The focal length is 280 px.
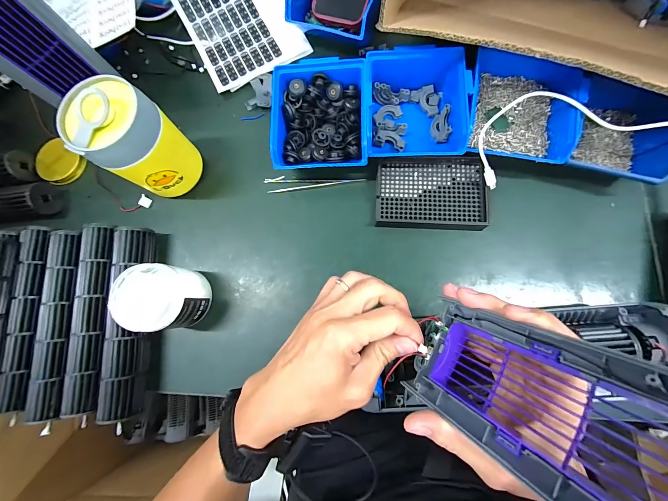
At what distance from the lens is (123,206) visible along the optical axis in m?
0.420

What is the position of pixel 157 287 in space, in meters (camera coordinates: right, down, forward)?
(-0.209, 0.044, 0.334)

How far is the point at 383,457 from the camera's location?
432mm

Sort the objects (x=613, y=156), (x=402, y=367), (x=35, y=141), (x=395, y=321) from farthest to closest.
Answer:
(x=35, y=141) > (x=613, y=156) > (x=402, y=367) > (x=395, y=321)

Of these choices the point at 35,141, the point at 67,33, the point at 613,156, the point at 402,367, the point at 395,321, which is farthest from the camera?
the point at 35,141

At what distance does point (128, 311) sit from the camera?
1.013 ft

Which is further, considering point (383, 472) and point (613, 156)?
point (383, 472)

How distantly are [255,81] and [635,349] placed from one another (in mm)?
543

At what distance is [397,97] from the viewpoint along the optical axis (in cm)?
38.5

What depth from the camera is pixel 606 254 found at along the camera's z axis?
1.127 feet

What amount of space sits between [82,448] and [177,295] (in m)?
0.823

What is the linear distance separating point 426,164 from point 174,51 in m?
0.439

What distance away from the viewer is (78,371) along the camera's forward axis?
1.107 feet

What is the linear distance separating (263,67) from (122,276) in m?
0.352

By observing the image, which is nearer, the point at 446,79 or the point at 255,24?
the point at 446,79

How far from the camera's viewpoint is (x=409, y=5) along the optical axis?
36.2 centimetres

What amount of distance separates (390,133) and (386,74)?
82 mm

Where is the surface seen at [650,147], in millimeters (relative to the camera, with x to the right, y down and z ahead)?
(373, -122, 332)

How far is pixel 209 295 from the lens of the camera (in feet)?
1.206

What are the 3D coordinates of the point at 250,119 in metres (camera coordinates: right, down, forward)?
(-0.124, -0.195, 0.421)

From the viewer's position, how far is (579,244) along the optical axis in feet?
1.147

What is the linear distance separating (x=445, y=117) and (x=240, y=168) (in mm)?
290

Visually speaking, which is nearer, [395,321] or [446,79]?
[395,321]
